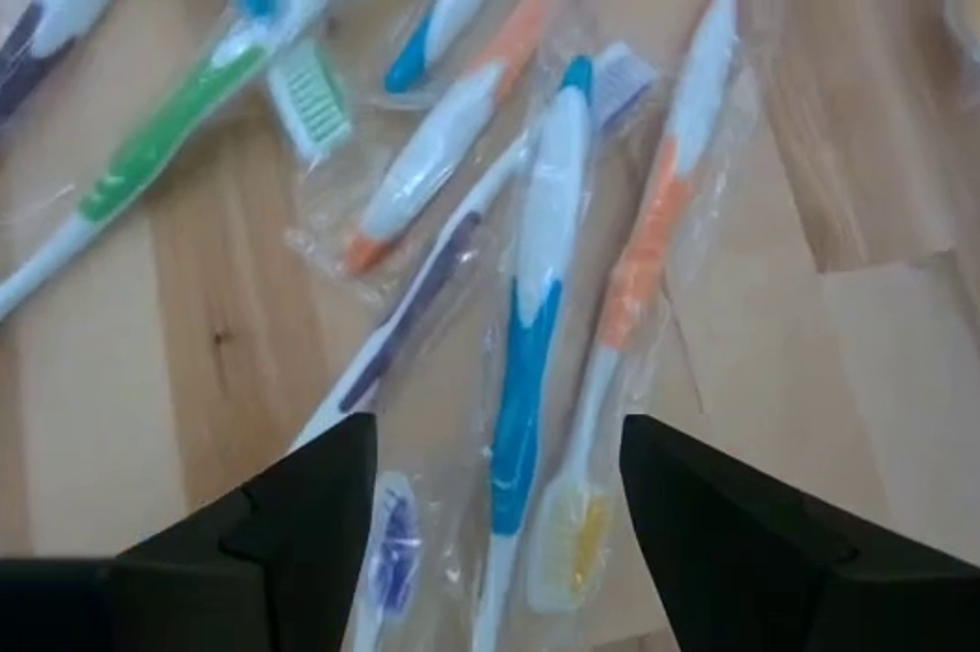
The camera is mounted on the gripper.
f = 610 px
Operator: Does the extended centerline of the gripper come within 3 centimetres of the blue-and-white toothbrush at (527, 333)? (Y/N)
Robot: Y.
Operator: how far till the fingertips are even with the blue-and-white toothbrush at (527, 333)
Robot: About 39 millimetres.
